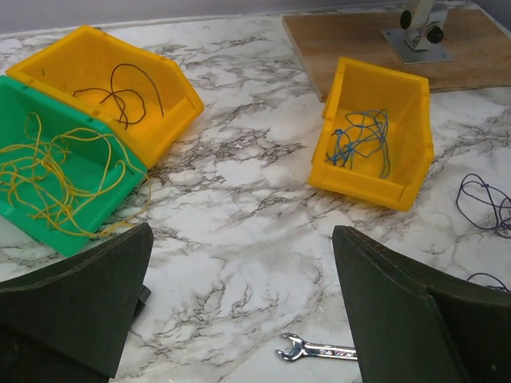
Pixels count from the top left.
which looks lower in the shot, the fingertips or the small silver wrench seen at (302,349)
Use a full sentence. In the shot, the small silver wrench seen at (302,349) appears lower than the fingertips.
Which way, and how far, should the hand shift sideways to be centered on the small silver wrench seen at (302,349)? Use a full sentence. Lining my fingers up with the small silver wrench seen at (302,349) takes a sideways move of 0.048 meters right.
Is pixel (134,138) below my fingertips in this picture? No.
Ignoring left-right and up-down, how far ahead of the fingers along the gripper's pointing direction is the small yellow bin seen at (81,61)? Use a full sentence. The axial distance from the jaws to the small yellow bin seen at (81,61) is 0.312 meters.
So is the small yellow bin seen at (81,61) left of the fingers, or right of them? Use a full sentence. Compared with the jaws, the small yellow bin seen at (81,61) is off to the left.
